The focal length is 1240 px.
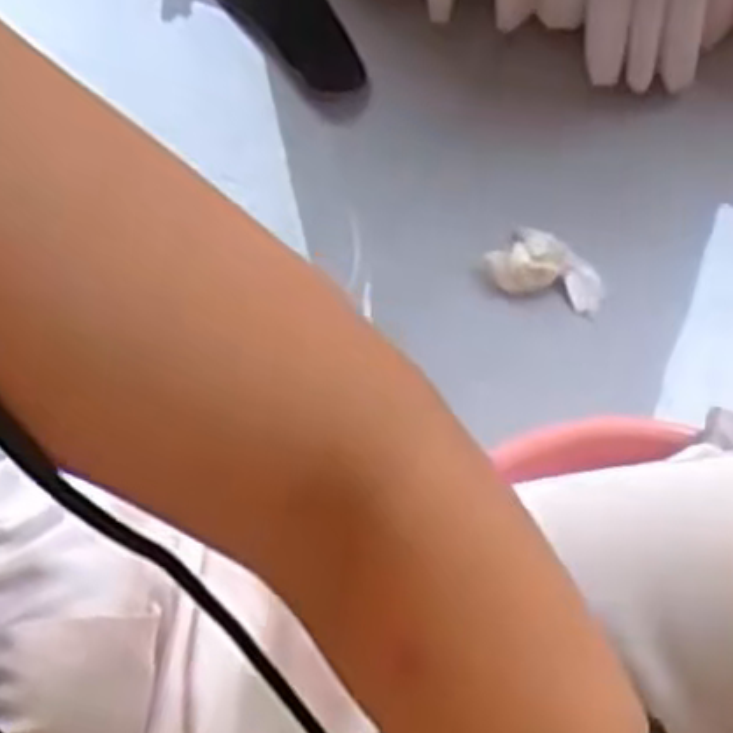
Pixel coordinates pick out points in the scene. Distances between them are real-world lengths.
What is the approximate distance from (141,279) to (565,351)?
2.509 feet

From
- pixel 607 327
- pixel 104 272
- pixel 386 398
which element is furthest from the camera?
pixel 607 327

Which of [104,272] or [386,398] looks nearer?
[104,272]

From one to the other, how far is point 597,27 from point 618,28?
0.060ft

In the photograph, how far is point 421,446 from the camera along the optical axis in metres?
0.29

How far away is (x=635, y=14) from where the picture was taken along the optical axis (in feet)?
3.46

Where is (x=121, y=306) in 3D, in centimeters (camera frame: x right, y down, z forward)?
(-4.8, -1.2, 24.7)

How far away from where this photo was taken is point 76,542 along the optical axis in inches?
17.06

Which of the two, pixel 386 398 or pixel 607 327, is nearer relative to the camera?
pixel 386 398

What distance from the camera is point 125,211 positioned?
244mm

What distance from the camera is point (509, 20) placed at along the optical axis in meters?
1.12

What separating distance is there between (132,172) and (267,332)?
0.04m

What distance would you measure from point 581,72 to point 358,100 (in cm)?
19.5

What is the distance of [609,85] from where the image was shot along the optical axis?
1.08 m

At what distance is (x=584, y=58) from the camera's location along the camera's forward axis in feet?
3.55

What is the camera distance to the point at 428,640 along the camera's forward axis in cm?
30.2

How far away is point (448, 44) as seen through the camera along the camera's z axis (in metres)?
1.11

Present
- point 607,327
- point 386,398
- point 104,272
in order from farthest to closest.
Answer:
point 607,327 > point 386,398 > point 104,272

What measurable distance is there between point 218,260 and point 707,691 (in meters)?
0.27

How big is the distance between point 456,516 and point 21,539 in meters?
0.21

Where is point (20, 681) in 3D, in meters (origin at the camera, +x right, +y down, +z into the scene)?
(-0.109, 0.099, 0.397)

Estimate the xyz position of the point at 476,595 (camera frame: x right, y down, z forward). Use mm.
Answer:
(26, 54, 292)
